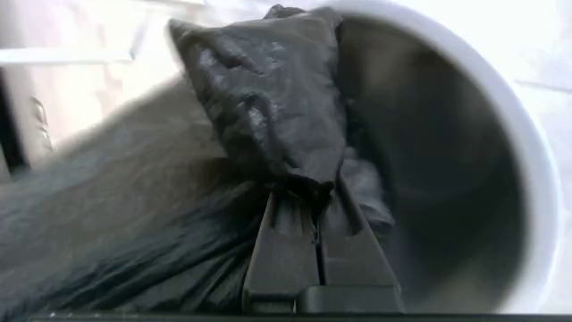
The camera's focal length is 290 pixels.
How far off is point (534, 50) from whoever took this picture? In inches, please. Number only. 13.1
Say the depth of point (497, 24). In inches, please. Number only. 13.5
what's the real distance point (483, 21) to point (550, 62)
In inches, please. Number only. 3.4
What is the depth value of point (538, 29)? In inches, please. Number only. 12.9
